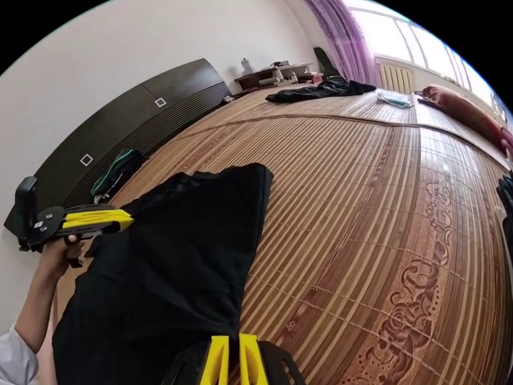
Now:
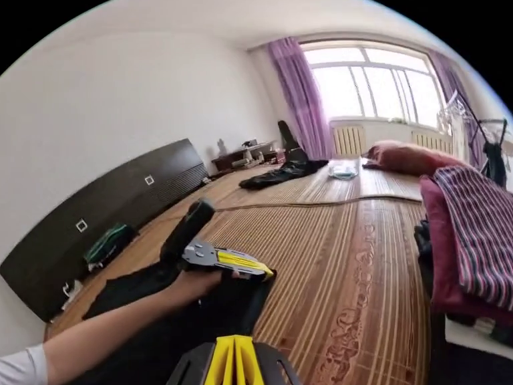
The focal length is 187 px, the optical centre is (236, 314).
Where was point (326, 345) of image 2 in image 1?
[381, 316]
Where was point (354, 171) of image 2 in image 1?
[408, 102]
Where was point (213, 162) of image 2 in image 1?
[236, 80]
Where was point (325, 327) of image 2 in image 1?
[381, 285]
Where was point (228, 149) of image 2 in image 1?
[254, 68]
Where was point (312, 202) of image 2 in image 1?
[360, 118]
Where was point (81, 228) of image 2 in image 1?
[86, 162]
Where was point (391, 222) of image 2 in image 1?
[464, 163]
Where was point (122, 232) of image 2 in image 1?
[128, 158]
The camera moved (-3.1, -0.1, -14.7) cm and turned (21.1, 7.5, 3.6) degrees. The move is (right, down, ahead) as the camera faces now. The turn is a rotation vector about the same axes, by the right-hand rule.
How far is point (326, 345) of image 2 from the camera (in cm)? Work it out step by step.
In image 1: (381, 316)
Lens distortion: too large to triangulate
Depth: about 32.7 cm
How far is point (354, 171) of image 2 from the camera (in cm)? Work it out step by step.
In image 1: (408, 102)
Lens distortion: too large to triangulate
Depth: about 86.5 cm
